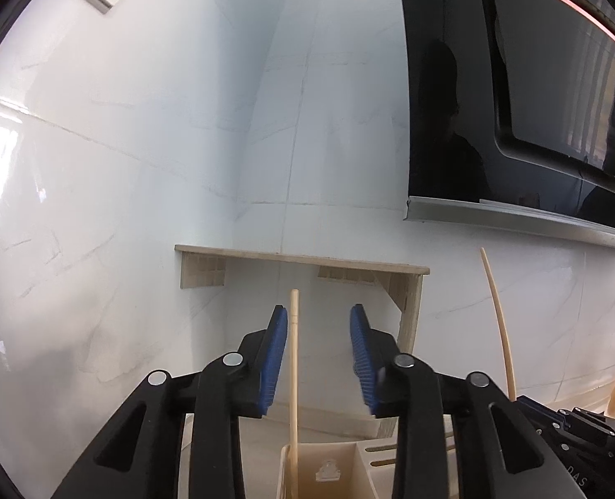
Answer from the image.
farther object (the point at (476, 305) | the point at (418, 309)): The point at (476, 305).
farthest of the point at (162, 165) and the point at (300, 433): The point at (300, 433).
proximity winner the point at (125, 229) vs the point at (328, 134): The point at (125, 229).
camera range to the point at (429, 70): 8.9 inches.
distance the point at (418, 309) to the point at (125, 229): 12.4 inches.
